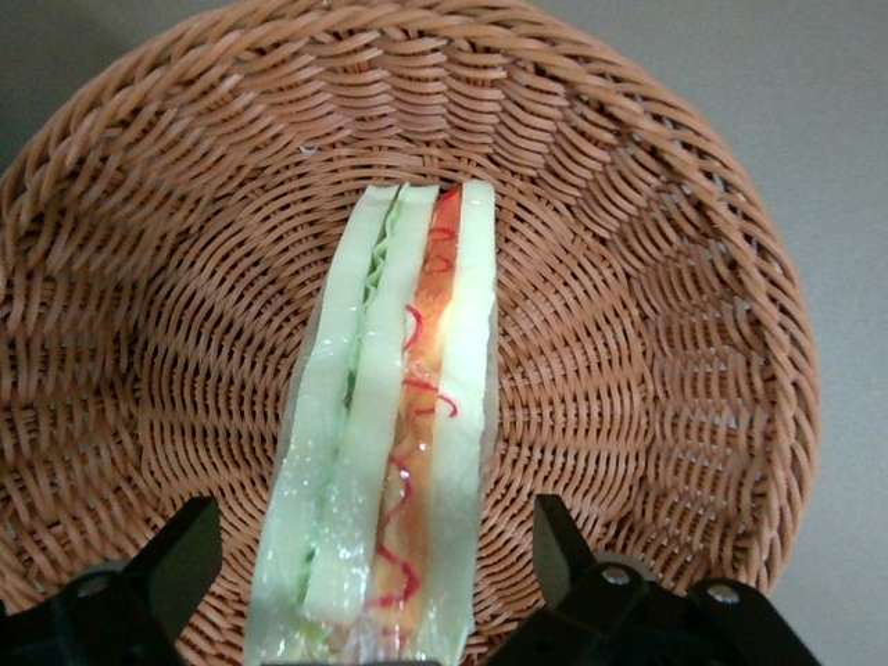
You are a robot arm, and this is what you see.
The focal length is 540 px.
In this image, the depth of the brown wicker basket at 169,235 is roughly 20.2 cm.
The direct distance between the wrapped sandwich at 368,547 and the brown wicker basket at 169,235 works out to 14.9 cm.
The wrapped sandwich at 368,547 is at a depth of 11.8 cm.
